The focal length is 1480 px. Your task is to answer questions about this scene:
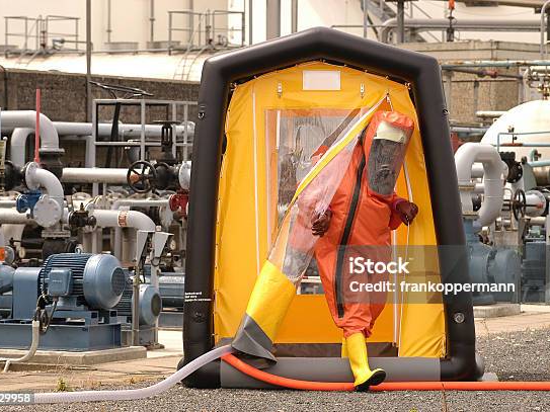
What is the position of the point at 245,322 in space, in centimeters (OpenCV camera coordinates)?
(-18, 70, 887)

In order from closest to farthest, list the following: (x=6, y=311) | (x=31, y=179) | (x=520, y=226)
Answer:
1. (x=6, y=311)
2. (x=31, y=179)
3. (x=520, y=226)

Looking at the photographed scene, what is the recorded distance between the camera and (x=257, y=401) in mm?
8282

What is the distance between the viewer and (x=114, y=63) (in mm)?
37049

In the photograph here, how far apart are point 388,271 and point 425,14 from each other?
32993mm

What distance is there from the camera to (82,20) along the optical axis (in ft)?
129

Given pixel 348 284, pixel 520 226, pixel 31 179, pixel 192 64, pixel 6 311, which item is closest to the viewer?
pixel 348 284

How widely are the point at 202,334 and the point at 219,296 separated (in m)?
0.34

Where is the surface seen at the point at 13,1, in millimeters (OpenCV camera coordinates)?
(-6687, -5235, 37968)

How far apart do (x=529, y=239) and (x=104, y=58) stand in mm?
18351

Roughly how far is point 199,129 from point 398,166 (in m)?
1.27

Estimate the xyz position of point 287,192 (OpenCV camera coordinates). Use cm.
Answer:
(8, -8, 952)

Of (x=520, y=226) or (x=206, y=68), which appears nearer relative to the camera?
(x=206, y=68)

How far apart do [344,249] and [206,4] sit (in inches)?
1266

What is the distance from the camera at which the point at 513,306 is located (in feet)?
57.9

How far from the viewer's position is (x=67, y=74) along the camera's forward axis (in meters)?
27.3

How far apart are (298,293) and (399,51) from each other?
1.71 metres

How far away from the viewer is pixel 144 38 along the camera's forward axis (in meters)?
39.5

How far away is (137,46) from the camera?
38.2 m

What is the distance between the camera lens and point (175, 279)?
16.3 metres

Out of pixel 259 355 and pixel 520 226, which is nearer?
pixel 259 355

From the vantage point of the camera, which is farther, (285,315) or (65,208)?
(65,208)

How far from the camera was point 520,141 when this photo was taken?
26.2 metres
